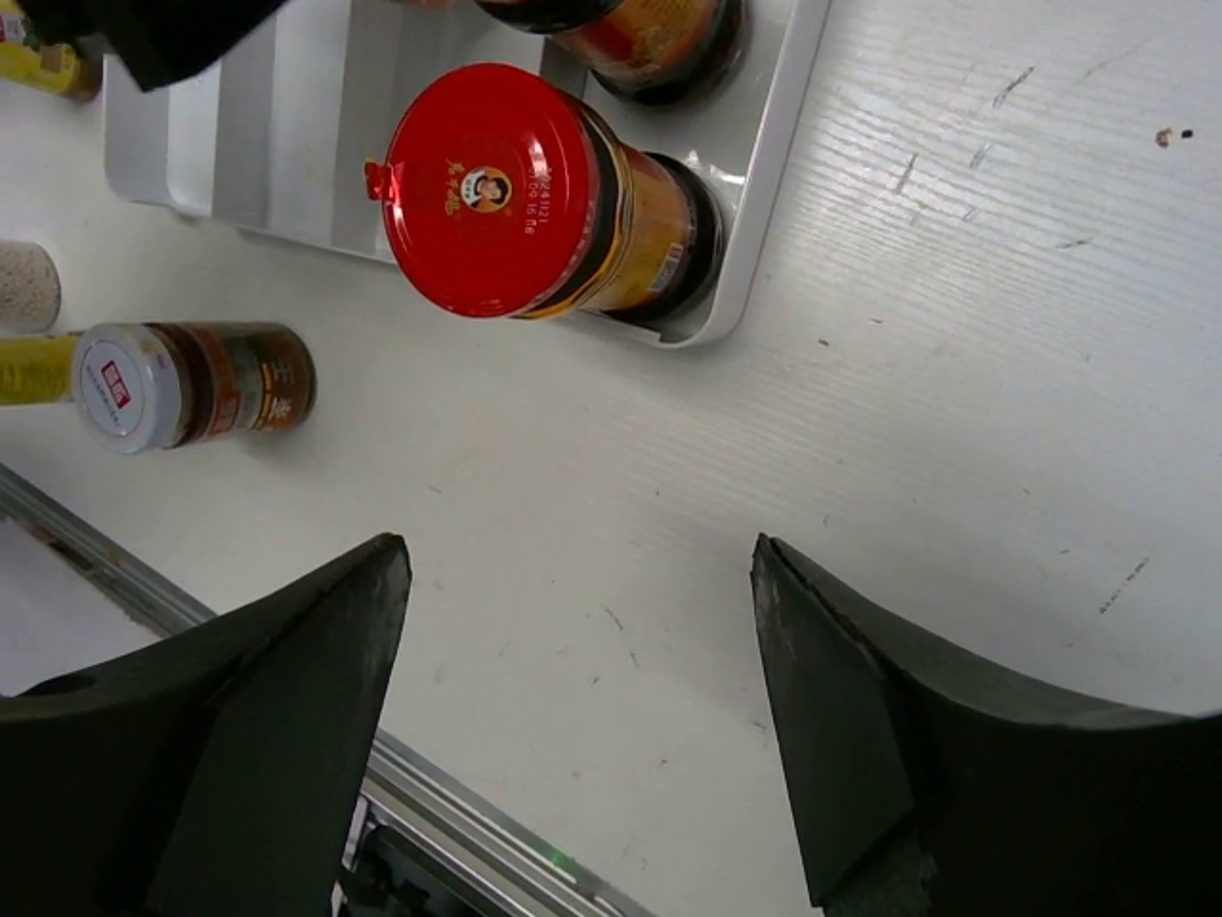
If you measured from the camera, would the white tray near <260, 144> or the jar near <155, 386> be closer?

Should be the jar.

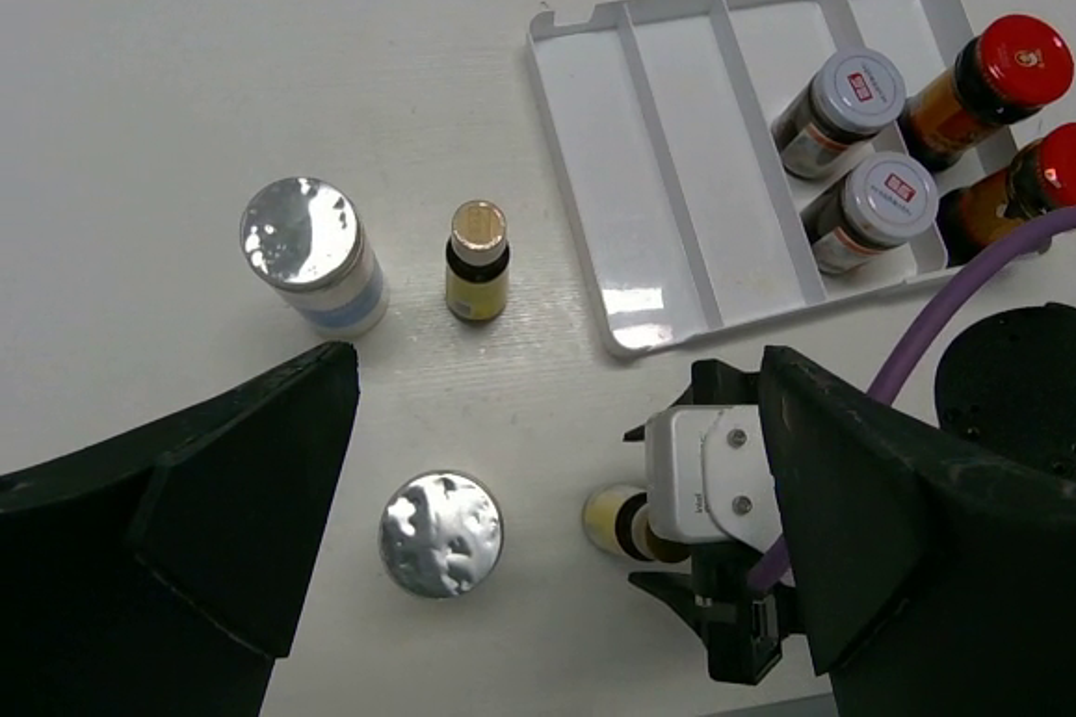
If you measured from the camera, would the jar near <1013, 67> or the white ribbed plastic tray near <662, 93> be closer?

Should be the jar.

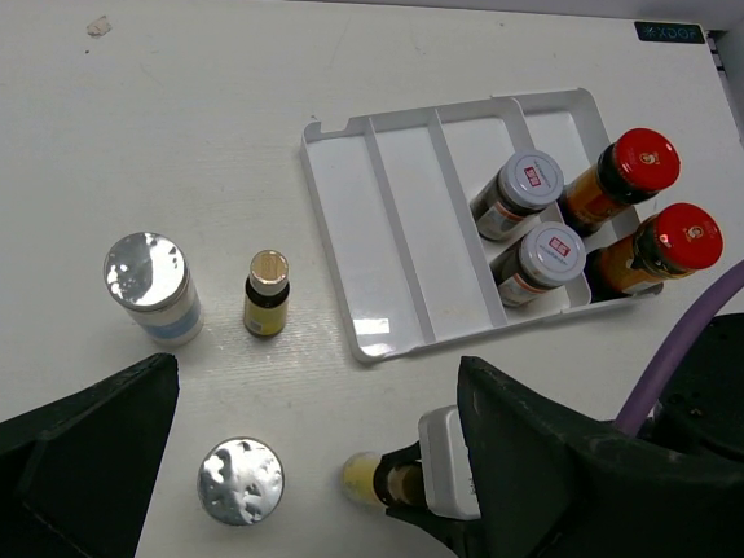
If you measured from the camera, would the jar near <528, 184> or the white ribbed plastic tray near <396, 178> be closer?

Should be the jar.

